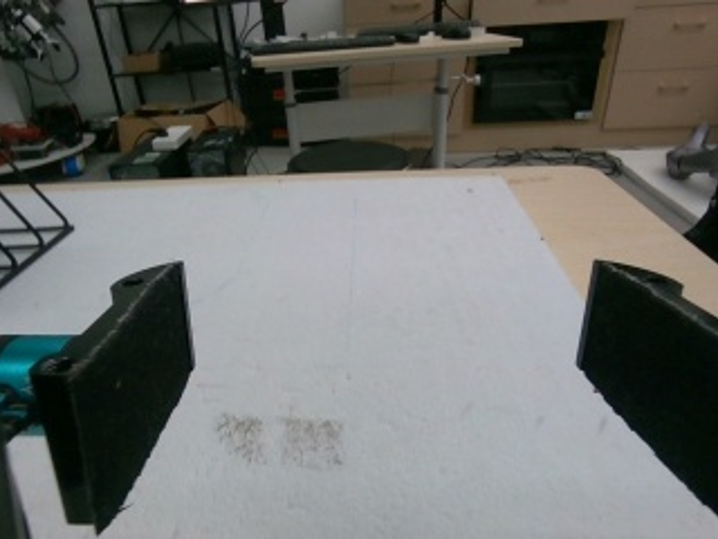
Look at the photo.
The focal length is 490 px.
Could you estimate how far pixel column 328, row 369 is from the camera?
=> 0.221 m.
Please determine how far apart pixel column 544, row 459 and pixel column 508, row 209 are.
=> 0.229 m.
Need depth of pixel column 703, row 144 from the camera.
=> 2.116 m.
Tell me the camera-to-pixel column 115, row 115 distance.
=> 3.054 m.
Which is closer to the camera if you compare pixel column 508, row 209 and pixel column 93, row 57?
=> Pixel column 508, row 209.
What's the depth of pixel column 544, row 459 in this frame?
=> 0.176 m.
